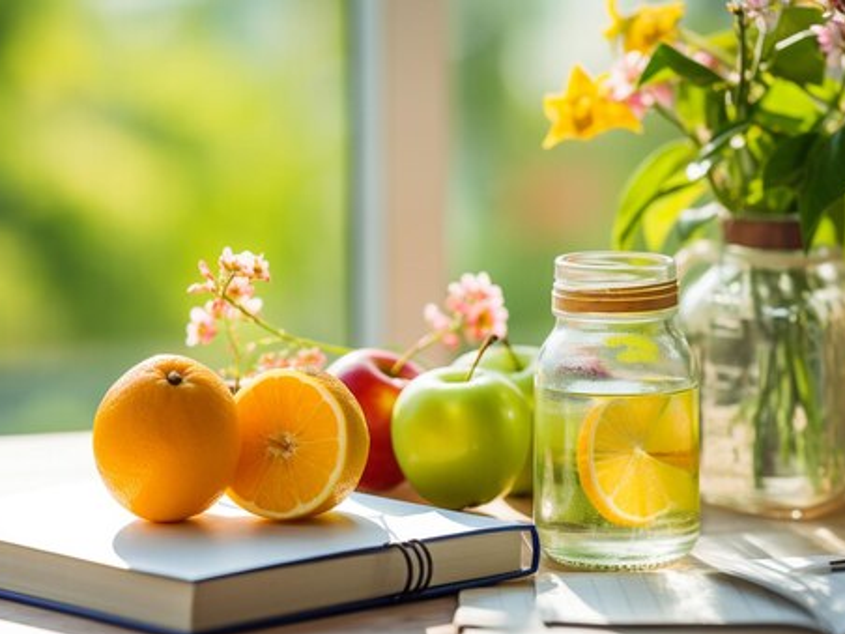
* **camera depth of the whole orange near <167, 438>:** 108 centimeters
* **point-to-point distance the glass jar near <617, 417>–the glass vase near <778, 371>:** 16 centimeters
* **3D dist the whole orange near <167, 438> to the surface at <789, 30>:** 41 centimeters
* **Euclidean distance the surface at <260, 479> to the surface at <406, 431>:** 12 centimeters
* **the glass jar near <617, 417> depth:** 111 centimeters
